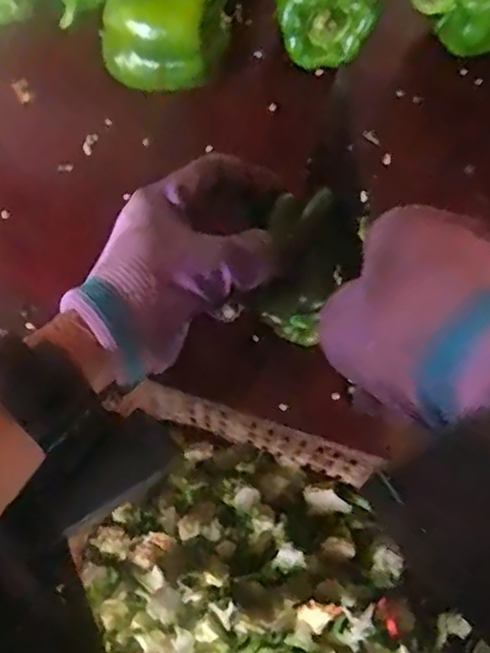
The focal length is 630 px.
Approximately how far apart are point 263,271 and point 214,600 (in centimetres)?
41.4

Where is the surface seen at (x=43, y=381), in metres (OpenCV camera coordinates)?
(-0.088, 0.024, 0.266)

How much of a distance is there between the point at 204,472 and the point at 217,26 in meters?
0.471

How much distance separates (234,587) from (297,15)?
0.486 meters

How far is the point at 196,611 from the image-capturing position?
598mm

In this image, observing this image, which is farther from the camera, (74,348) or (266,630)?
(266,630)

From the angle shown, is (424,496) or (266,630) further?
(266,630)

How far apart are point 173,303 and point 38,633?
0.648 ft

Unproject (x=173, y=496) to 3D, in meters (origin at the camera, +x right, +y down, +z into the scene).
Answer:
(-0.081, 0.195, 0.694)

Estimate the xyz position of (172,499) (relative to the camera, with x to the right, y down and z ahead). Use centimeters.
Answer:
(-8.3, 19.7, 69.0)

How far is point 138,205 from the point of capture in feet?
1.046

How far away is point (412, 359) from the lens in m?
0.195

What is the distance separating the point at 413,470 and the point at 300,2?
362mm

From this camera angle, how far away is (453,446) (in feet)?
0.593

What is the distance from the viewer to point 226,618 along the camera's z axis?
0.584 meters

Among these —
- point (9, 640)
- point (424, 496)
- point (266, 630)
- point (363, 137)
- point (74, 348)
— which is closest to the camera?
point (424, 496)

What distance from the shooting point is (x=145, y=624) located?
60.7 centimetres

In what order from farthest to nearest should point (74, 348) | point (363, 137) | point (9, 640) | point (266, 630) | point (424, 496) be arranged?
point (266, 630)
point (363, 137)
point (9, 640)
point (74, 348)
point (424, 496)

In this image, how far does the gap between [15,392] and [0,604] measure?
13.6 cm

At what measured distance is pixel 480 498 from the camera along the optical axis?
17.5 cm

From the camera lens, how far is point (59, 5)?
0.469 m

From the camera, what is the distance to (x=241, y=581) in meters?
0.607

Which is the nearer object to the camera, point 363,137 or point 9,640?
point 9,640
